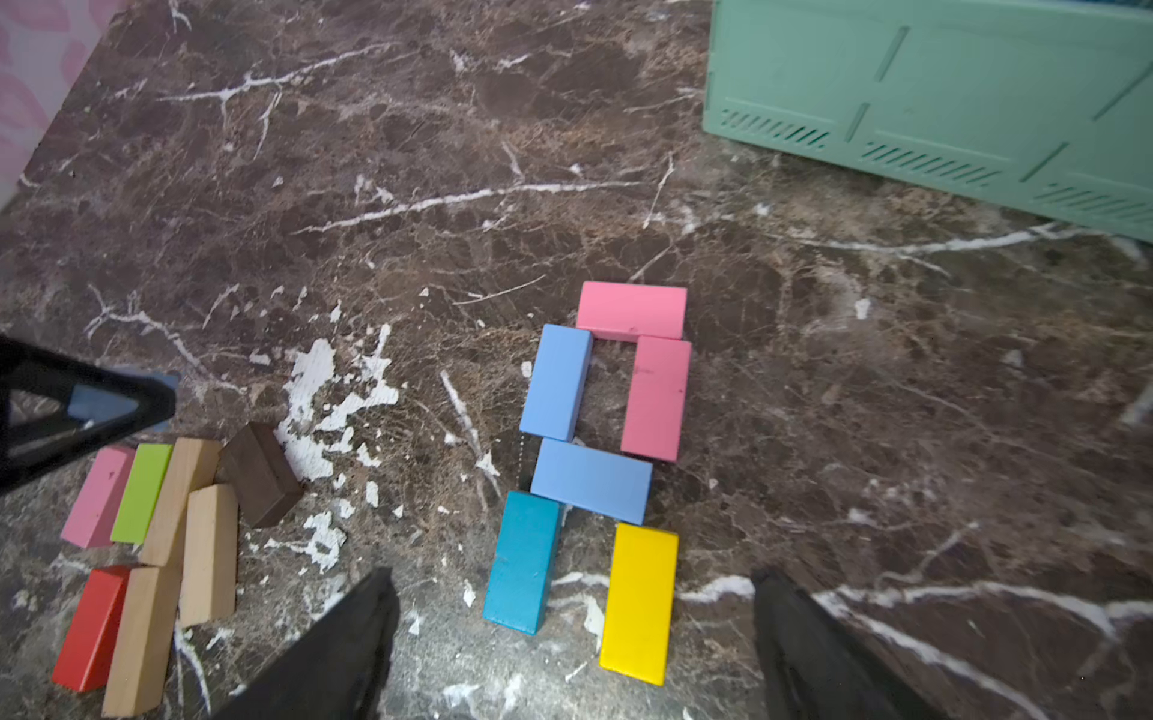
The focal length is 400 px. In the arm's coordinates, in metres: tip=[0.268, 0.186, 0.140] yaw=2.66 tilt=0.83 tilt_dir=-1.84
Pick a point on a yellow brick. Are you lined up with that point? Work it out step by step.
Yellow brick: at (640, 603)
Going straight down, the gripper lands at: (626, 553)
Gap right in the picture: about 0.007 m
Gap up in the picture: about -0.021 m
Picture right, in the arm's axes = (cos(yaw), sin(yaw)) = (cos(2.66), sin(2.66)) = (-0.886, 0.463)
Picture up, in the arm's axes = (-sin(yaw), cos(yaw)) = (-0.463, -0.886)
Move = gap right * picture right + gap up * picture up = 0.007 * (-0.886, 0.463) + (-0.021) * (-0.463, -0.886) = (0.004, 0.022) m
Target = tip + move = (0.268, 0.186) + (0.004, 0.022) = (0.272, 0.208) m
Length of the move = sqrt(0.004^2 + 0.022^2) = 0.022 m
Lined up (within 0.02 m)? 0.022 >= 0.02, so no
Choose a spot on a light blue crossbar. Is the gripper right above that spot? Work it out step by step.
Light blue crossbar: at (589, 480)
Going straight down, the gripper lands at: (626, 553)
Gap right in the picture: about -0.017 m
Gap up in the picture: about 0.032 m
Picture right, in the arm's axes = (cos(yaw), sin(yaw)) = (cos(2.66), sin(2.66)) = (-0.886, 0.463)
Picture up, in the arm's axes = (-sin(yaw), cos(yaw)) = (-0.463, -0.886)
Move = gap right * picture right + gap up * picture up = -0.017 * (-0.886, 0.463) + 0.032 * (-0.463, -0.886) = (0.000, -0.036) m
Target = tip + move = (0.268, 0.186) + (0.000, -0.036) = (0.268, 0.150) m
Length of the move = sqrt(0.000^2 + (-0.036)^2) = 0.036 m
Lined up (within 0.02 m)? 0.036 >= 0.02, so no
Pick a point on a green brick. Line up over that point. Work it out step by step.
Green brick: at (142, 492)
Going straight down, the gripper lands at: (626, 553)
Gap right in the picture: about -0.325 m
Gap up in the picture: about 0.026 m
Picture right, in the arm's axes = (cos(yaw), sin(yaw)) = (cos(2.66), sin(2.66)) = (-0.886, 0.463)
Picture up, in the arm's axes = (-sin(yaw), cos(yaw)) = (-0.463, -0.886)
Move = gap right * picture right + gap up * picture up = -0.325 * (-0.886, 0.463) + 0.026 * (-0.463, -0.886) = (0.276, -0.174) m
Target = tip + move = (0.268, 0.186) + (0.276, -0.174) = (0.544, 0.012) m
Length of the move = sqrt(0.276^2 + (-0.174)^2) = 0.326 m
Lined up to begin with (within 0.02 m)? 0.326 >= 0.02, so no
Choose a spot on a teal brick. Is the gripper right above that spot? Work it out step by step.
Teal brick: at (523, 561)
Going straight down, the gripper lands at: (626, 553)
Gap right in the picture: about -0.052 m
Gap up in the picture: about -0.006 m
Picture right, in the arm's axes = (cos(yaw), sin(yaw)) = (cos(2.66), sin(2.66)) = (-0.886, 0.463)
Picture up, in the arm's axes = (-sin(yaw), cos(yaw)) = (-0.463, -0.886)
Move = gap right * picture right + gap up * picture up = -0.052 * (-0.886, 0.463) + (-0.006) * (-0.463, -0.886) = (0.049, -0.019) m
Target = tip + move = (0.268, 0.186) + (0.049, -0.019) = (0.317, 0.167) m
Length of the move = sqrt(0.049^2 + (-0.019)^2) = 0.053 m
Lined up (within 0.02 m)? 0.053 >= 0.02, so no
